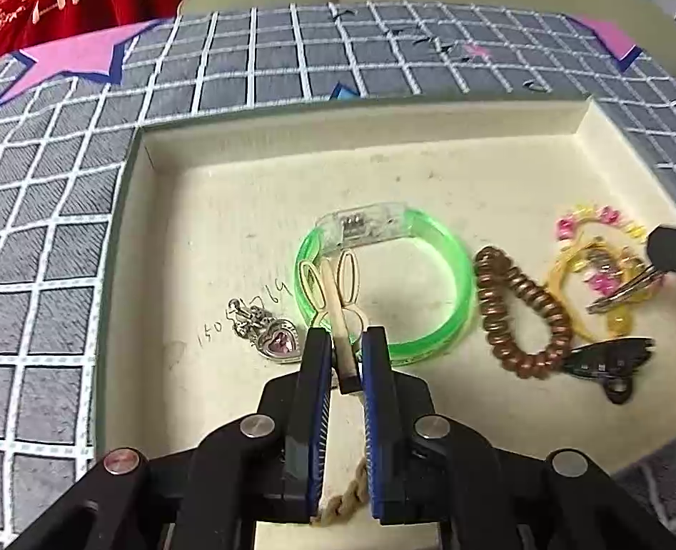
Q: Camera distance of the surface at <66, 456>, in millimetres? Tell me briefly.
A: Approximately 148 millimetres.
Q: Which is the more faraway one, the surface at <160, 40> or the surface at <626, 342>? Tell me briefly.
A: The surface at <160, 40>, by depth.
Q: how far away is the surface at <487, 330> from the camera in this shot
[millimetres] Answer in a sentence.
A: The depth is 174 millimetres.
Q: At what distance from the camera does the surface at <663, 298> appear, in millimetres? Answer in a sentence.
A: The depth is 194 millimetres.
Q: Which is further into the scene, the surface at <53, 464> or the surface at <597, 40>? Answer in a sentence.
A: The more distant is the surface at <597, 40>.
